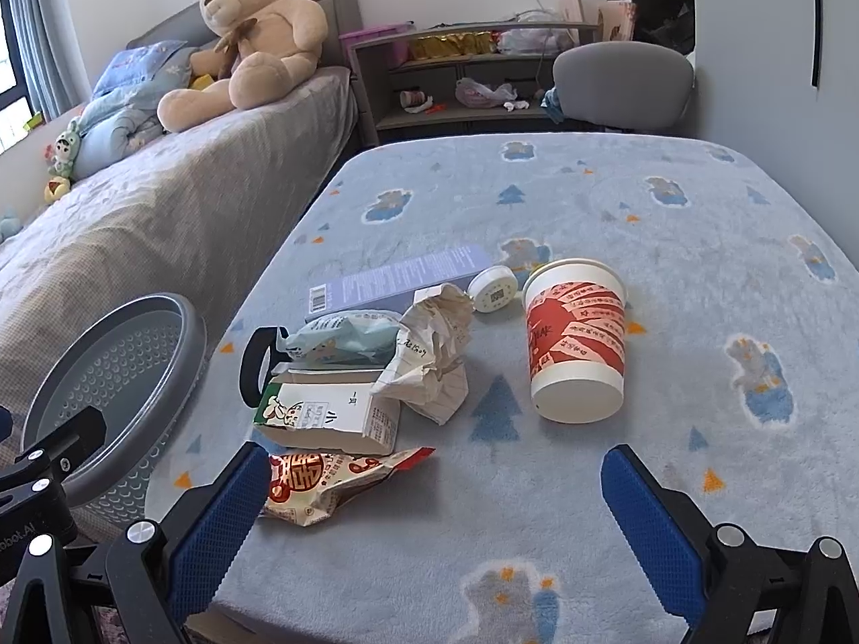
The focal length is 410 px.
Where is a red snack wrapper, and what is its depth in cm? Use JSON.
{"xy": [330, 477], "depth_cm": 21.7}
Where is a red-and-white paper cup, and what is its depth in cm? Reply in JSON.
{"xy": [576, 338], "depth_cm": 21.5}
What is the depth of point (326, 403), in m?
0.248
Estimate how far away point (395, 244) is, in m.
0.418
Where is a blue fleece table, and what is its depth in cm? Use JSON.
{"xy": [672, 258], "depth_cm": 34.3}
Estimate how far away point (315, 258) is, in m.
0.423
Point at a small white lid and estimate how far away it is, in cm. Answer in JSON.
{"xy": [492, 290], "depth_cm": 30.5}
